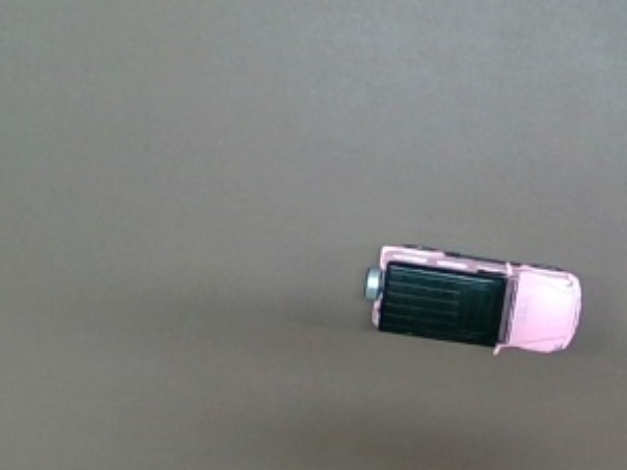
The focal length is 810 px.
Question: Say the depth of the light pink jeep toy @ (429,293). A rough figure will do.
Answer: Approx. 47 centimetres.

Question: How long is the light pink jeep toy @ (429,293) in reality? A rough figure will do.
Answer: Approx. 13 centimetres.

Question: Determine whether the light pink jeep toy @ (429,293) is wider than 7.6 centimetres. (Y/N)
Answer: N.

